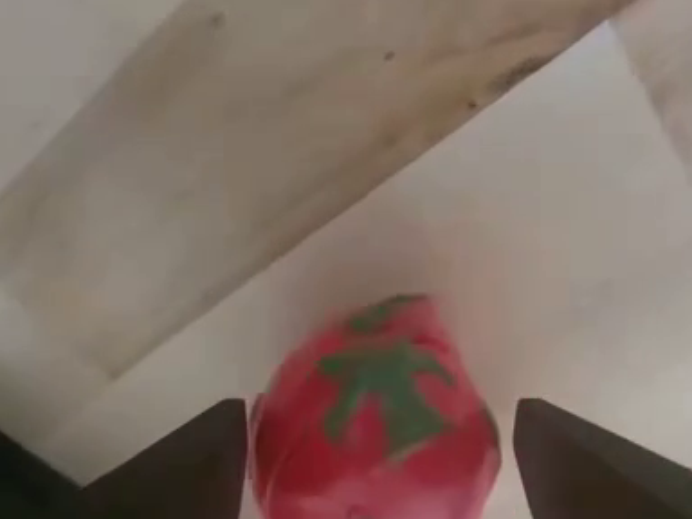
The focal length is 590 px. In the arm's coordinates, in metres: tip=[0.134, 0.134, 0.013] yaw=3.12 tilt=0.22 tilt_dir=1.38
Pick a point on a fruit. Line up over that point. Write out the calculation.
Fruit: at (287, 476)
Going straight down, the gripper lands at: (391, 417)
Offset right in the picture ≈ -0.017 m
Offset up in the picture ≈ 0.004 m
Picture right, in the arm's axes = (cos(yaw), sin(yaw)) = (cos(3.12), sin(3.12)) = (-1.000, 0.022)
Picture up, in the arm's axes = (-sin(yaw), cos(yaw)) = (-0.022, -1.000)
Move = offset right * picture right + offset up * picture up = -0.017 * (-1.000, 0.022) + 0.004 * (-0.022, -1.000) = (0.017, -0.004) m
Goal = tip + move = (0.134, 0.134) + (0.017, -0.004) = (0.151, 0.130) m
Distance to move = sqrt(0.017^2 + (-0.004)^2) = 0.017 m
Lined up before the move (within 0.02 m)? 0.017 < 0.02, so yes
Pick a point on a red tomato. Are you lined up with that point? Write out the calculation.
Red tomato: at (375, 462)
Going straight down, the gripper lands at: (391, 417)
Offset right in the picture ≈ -0.003 m
Offset up in the picture ≈ 0.008 m (as if seen from straight overhead; perspective puts the point's pixel below the landing spot)
Picture right, in the arm's axes = (cos(yaw), sin(yaw)) = (cos(3.12), sin(3.12)) = (-1.000, 0.022)
Picture up, in the arm's axes = (-sin(yaw), cos(yaw)) = (-0.022, -1.000)
Move = offset right * picture right + offset up * picture up = -0.003 * (-1.000, 0.022) + 0.008 * (-0.022, -1.000) = (0.003, -0.008) m
Goal = tip + move = (0.134, 0.134) + (0.003, -0.008) = (0.137, 0.126) m
Distance to move = sqrt(0.003^2 + (-0.008)^2) = 0.009 m
Lined up (within 0.02 m)? 0.009 < 0.02, so yes
